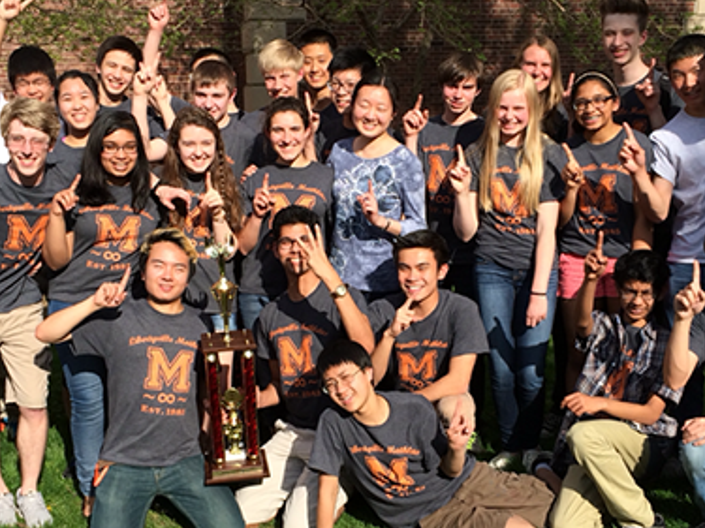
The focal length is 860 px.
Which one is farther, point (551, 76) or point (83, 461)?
point (551, 76)

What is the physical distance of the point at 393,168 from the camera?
194 inches

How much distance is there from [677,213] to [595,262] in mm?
843

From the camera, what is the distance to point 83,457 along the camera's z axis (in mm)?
4659

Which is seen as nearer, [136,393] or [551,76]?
[136,393]

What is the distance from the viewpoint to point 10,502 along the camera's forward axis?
4.59 metres

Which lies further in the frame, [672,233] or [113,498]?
[672,233]

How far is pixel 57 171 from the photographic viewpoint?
15.4 feet

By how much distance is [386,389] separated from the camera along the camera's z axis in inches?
198

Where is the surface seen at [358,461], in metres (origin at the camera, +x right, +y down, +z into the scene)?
(0.03, 0.98, 4.29)

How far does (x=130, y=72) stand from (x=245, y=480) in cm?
285

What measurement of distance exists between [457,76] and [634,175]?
118cm

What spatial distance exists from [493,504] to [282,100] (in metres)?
2.51

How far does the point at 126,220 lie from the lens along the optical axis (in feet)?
15.3

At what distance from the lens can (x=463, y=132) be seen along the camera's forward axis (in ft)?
17.5

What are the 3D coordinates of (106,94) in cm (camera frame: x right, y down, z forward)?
(-165, -114, 571)

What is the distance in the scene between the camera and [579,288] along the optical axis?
4.92 metres

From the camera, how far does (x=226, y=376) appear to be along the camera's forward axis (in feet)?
15.1

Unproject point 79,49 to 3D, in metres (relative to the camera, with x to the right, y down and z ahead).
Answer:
(-3.73, -2.94, 11.62)

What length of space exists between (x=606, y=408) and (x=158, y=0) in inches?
397

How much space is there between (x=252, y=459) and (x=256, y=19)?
395 inches
